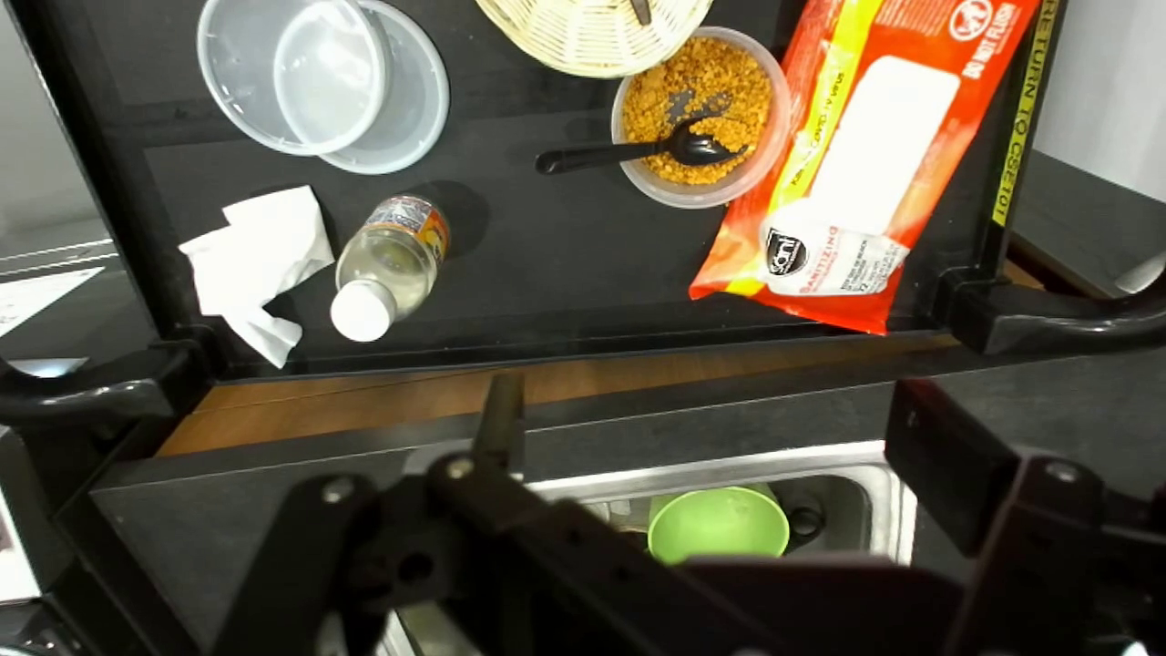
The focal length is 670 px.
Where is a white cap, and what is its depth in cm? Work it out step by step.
Position in the image: (362, 303)
Endpoints: (345, 336), (380, 284)
Size in pixels = sqrt((380 - 345)**2 + (336 - 284)**2) = 63 px
Actual size ~ 3.8 cm
Distance from the camera = focal length * actual size / size in pixels = 670 * 3.8 / 63 = 40.4 cm
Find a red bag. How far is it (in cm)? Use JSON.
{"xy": [896, 62], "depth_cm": 41.3}
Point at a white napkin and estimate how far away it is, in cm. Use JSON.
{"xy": [252, 258], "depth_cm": 51.4}
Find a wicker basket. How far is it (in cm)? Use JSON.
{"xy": [585, 35], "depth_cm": 41.9}
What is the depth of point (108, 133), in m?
0.483
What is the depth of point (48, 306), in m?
0.921
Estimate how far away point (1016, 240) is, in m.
0.732
